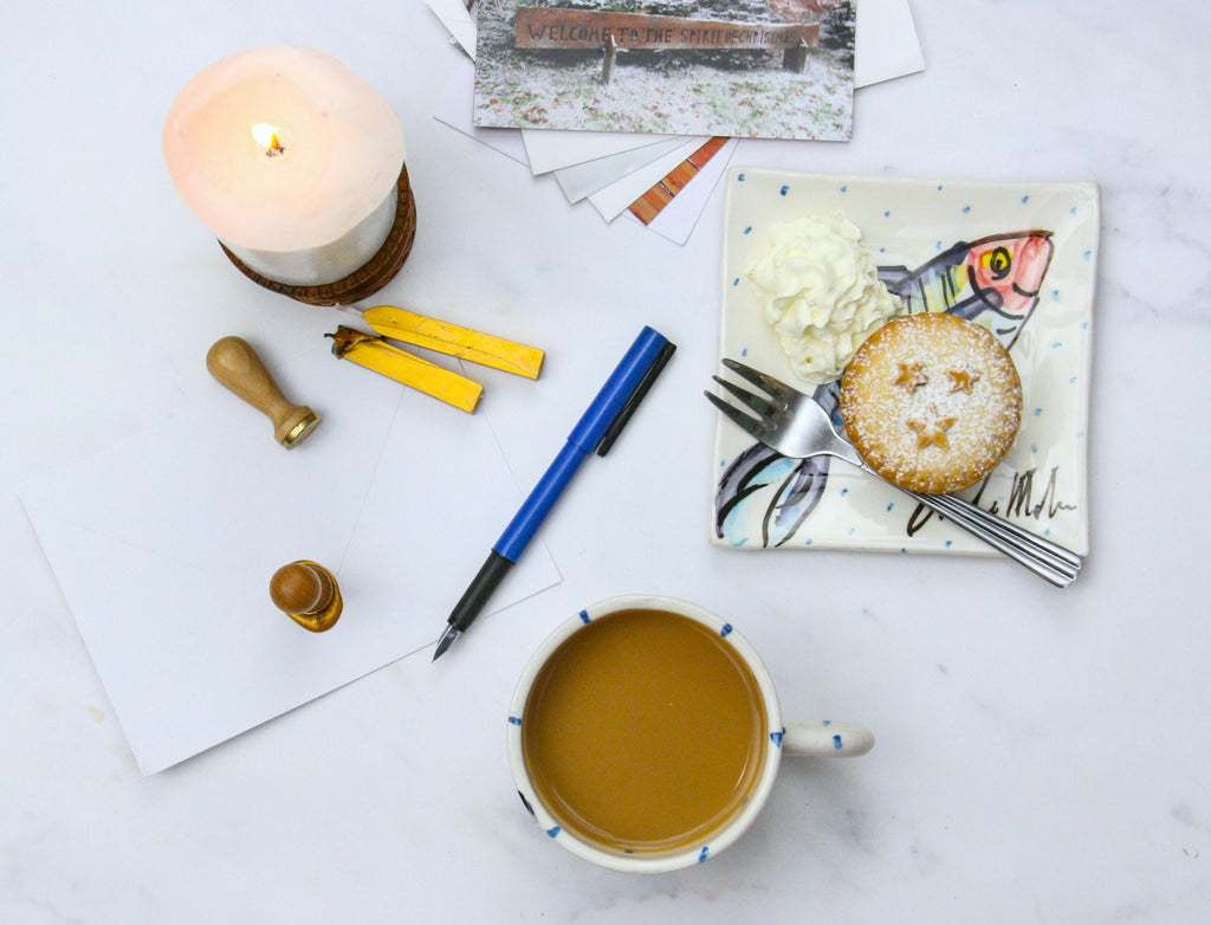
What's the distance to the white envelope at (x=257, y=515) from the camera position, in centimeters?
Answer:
50.1 cm or so.
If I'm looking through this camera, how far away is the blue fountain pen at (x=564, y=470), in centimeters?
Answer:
About 49.6 cm.
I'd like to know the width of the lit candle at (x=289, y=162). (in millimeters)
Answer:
73 mm
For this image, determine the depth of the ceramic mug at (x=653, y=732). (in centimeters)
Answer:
Somewhere near 45.0 cm.
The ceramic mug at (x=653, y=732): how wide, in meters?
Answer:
Roughly 0.095 m.
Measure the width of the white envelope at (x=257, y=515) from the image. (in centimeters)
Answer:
17.6 cm, roughly.
